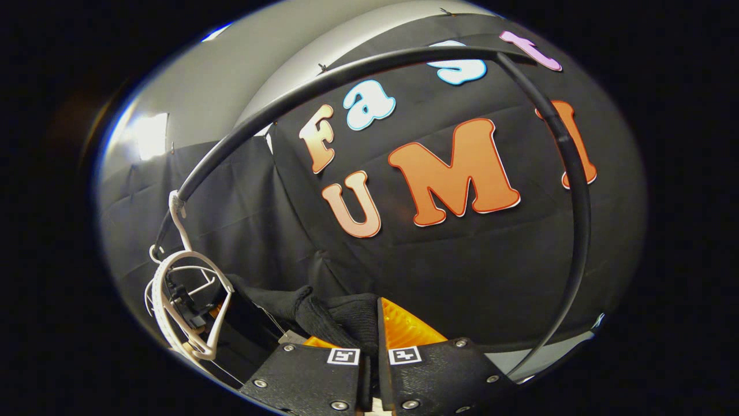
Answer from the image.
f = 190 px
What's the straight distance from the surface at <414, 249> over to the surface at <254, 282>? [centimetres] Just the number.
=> 96.9
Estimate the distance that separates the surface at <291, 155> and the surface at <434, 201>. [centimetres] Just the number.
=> 91.3
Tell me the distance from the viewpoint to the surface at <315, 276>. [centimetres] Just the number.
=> 109.8
